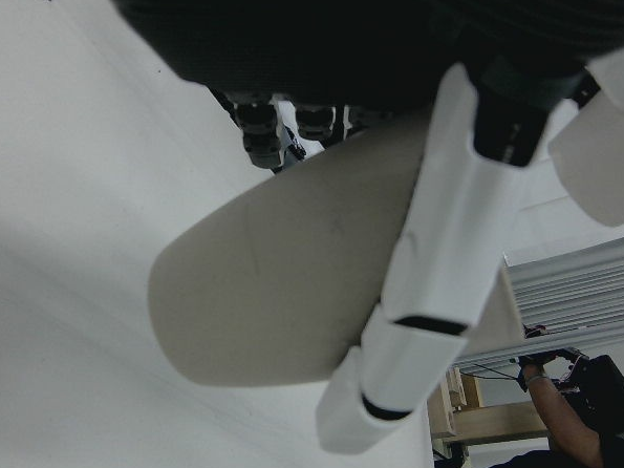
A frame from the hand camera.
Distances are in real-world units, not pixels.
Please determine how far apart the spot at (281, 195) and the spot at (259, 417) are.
47.3 centimeters

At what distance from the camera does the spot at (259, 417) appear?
55.4 centimeters

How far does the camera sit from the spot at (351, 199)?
12.9 centimeters

